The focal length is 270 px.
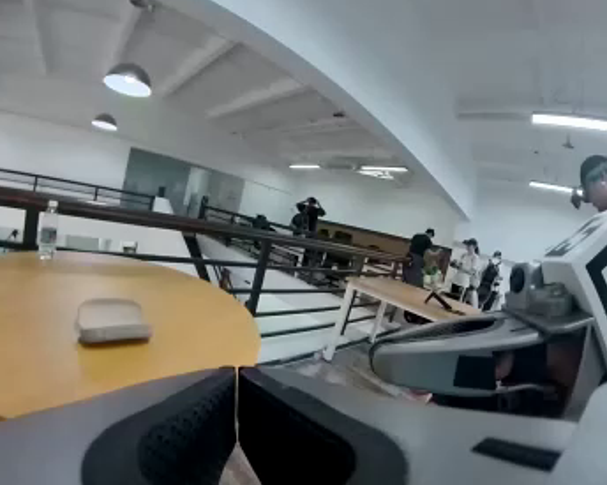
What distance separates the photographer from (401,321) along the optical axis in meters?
3.735

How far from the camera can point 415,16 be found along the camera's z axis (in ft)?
8.106

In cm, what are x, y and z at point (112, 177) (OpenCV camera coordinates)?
(-458.0, -162.5, 525.9)

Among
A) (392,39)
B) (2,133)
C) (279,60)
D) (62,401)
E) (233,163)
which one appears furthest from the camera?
(233,163)

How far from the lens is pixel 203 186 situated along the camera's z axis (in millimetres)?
6595

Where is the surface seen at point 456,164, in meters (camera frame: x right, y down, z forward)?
(2.874, -1.392, 4.757)

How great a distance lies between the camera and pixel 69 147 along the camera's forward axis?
440.5 centimetres

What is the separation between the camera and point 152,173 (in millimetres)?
5721

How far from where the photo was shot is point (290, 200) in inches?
324.44

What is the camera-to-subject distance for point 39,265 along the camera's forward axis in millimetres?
652

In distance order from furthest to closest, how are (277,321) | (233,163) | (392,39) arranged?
(233,163) → (392,39) → (277,321)

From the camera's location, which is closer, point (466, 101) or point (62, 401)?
point (62, 401)

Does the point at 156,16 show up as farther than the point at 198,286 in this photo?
Yes

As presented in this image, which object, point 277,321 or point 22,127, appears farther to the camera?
point 22,127

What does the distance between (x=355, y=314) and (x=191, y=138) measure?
18.909 feet

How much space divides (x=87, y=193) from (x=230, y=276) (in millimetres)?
4031

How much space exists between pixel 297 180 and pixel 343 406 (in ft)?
27.501

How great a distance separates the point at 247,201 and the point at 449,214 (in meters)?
5.226

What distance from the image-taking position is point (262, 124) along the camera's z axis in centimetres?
615.0

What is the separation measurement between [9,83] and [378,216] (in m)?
9.320

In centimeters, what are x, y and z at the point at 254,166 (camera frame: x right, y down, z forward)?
(-133.3, -218.4, 735.2)

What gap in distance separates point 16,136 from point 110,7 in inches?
152.49

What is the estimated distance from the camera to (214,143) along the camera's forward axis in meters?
6.542
